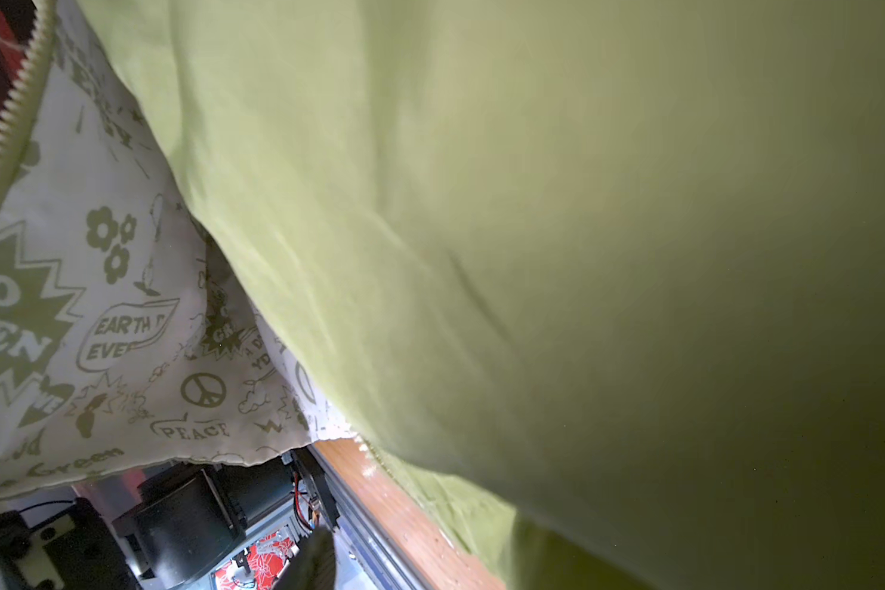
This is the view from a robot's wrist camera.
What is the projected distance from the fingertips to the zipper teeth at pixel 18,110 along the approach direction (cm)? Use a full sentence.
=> The gripper's remaining advance to be level with the zipper teeth at pixel 18,110 is 6.3 cm.
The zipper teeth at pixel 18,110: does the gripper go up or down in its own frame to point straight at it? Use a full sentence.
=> For pointing at the zipper teeth at pixel 18,110, the required vertical shift in the gripper's own frame is up.
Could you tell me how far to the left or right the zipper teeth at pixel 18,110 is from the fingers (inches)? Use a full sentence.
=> Seen from the wrist camera, the zipper teeth at pixel 18,110 is offset from the fingertips by 4.4 in left.
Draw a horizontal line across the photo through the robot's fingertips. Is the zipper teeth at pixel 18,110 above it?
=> Yes.
